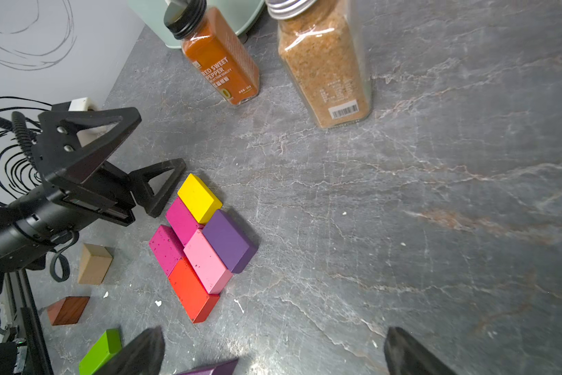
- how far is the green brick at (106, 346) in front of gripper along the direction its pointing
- 11.0 cm
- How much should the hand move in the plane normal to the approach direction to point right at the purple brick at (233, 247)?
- 4.0 cm to the left; 4.1 cm down
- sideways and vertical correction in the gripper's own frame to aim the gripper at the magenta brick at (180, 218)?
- 11.0 cm to the left; 4.4 cm down
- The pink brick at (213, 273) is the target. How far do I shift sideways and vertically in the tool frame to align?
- 6.0 cm to the left; 6.4 cm down
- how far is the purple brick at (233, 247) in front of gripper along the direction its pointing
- 11.6 cm
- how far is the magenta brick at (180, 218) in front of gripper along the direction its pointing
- 17.2 cm
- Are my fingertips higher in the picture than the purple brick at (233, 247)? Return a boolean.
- False
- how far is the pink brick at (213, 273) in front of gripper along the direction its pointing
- 10.9 cm
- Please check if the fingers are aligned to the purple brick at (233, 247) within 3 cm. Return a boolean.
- False
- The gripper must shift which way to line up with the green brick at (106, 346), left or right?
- Left
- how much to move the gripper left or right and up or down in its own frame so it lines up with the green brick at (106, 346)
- 19.6 cm to the left; 16.9 cm down
